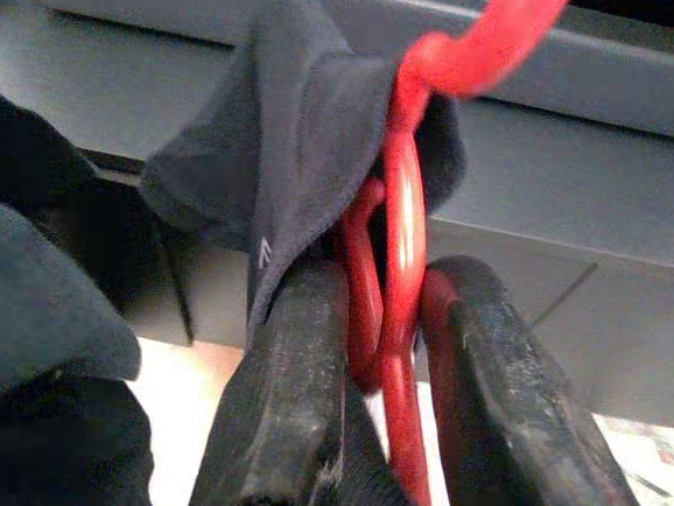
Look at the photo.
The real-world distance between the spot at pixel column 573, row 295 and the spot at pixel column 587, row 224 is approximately 73 millimetres.
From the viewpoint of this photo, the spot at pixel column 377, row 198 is 95 millimetres away.
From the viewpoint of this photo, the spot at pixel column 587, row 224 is 363 millimetres away.
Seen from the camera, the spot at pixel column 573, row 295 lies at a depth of 405 millimetres.
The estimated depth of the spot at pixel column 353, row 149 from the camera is 85 millimetres.
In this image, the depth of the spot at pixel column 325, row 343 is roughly 65 millimetres.
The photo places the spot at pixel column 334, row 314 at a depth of 72 millimetres.
